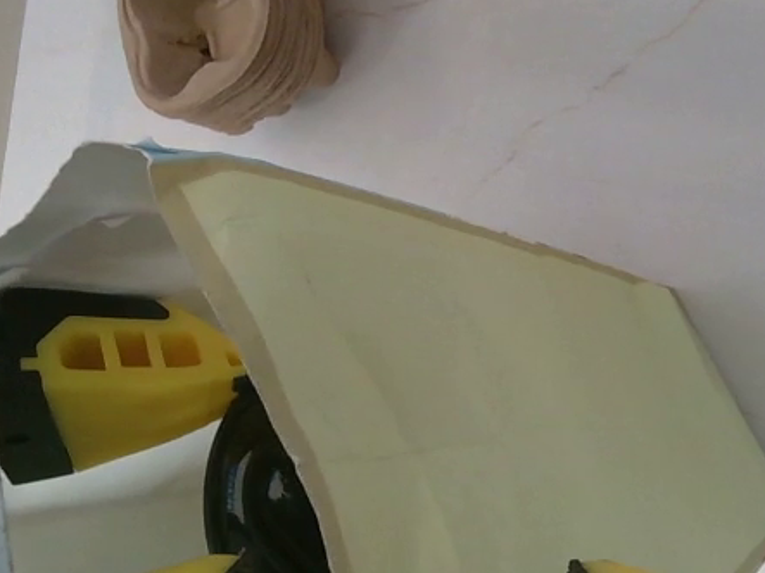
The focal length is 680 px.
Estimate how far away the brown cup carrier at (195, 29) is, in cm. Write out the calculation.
True size ≈ 11.6 cm
Opposite edges: (123, 38), (322, 16)
Apparent size = √((322 - 123)² + (38 - 16)²) = 200 px
Depth = focal length · true size / apparent size = 680 · 11.6 / 200 = 39.4 cm
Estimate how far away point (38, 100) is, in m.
0.630
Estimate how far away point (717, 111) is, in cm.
29.4
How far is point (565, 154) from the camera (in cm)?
33.5
